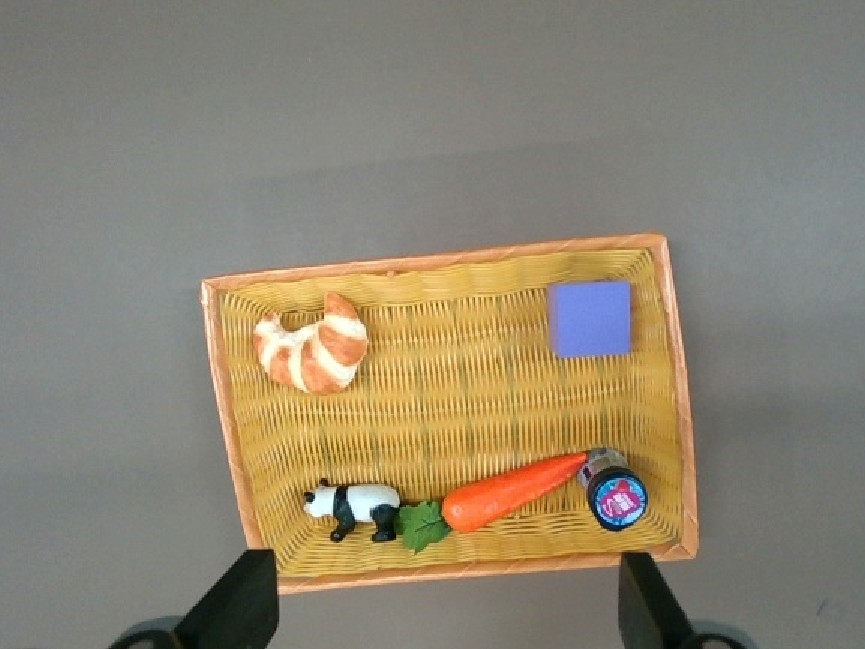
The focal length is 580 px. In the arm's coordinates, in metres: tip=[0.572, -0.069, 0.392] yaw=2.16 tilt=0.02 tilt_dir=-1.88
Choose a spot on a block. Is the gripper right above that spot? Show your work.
Block: pixel (588, 311)
Going straight down, the gripper lands at: (479, 401)
Offset right in the picture ≈ 0.094 m
Offset up in the picture ≈ 0.083 m
Picture right, in the arm's axes = (cos(yaw), sin(yaw)) = (cos(2.16), sin(2.16)) = (-0.556, 0.831)
Picture up, in the arm's axes = (-sin(yaw), cos(yaw)) = (-0.831, -0.556)
Move = offset right · picture right + offset up · picture up = 0.094 · (-0.556, 0.831) + 0.083 · (-0.831, -0.556) = (-0.121, 0.032) m
Target = tip + move = (0.572, -0.069) + (-0.121, 0.032) = (0.451, -0.037) m
Length of the move = √((-0.121)² + 0.032²) = 0.125 m
Lined up (within 0.02 m)? 0.125 ≥ 0.02, so no
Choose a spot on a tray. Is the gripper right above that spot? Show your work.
Tray: pixel (460, 396)
Going straight down, the gripper lands at: (479, 401)
Offset right in the picture ≈ -0.017 m
Offset up in the picture ≈ 0.005 m
Picture right, in the arm's axes = (cos(yaw), sin(yaw)) = (cos(2.16), sin(2.16)) = (-0.556, 0.831)
Picture up, in the arm's axes = (-sin(yaw), cos(yaw)) = (-0.831, -0.556)
Move = offset right · picture right + offset up · picture up = -0.017 · (-0.556, 0.831) + 0.005 · (-0.831, -0.556) = (0.005, -0.017) m
Target = tip + move = (0.572, -0.069) + (0.005, -0.017) = (0.577, -0.086) m
Length of the move = √(0.005² + (-0.017)²) = 0.018 m
Lined up (within 0.02 m)? 0.018 < 0.02, so yes
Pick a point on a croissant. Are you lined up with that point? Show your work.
Croissant: pixel (315, 358)
Going straight down, the gripper lands at: (479, 401)
Offset right in the picture ≈ -0.140 m
Offset up in the picture ≈ 0.046 m
Picture right, in the arm's axes = (cos(yaw), sin(yaw)) = (cos(2.16), sin(2.16)) = (-0.556, 0.831)
Picture up, in the arm's axes = (-sin(yaw), cos(yaw)) = (-0.831, -0.556)
Move = offset right · picture right + offset up · picture up = -0.140 · (-0.556, 0.831) + 0.046 · (-0.831, -0.556) = (0.040, -0.142) m
Target = tip + move = (0.572, -0.069) + (0.040, -0.142) = (0.612, -0.211) m
Length of the move = √(0.040² + (-0.142)²) = 0.148 m
Lined up (within 0.02 m)? 0.148 ≥ 0.02, so no
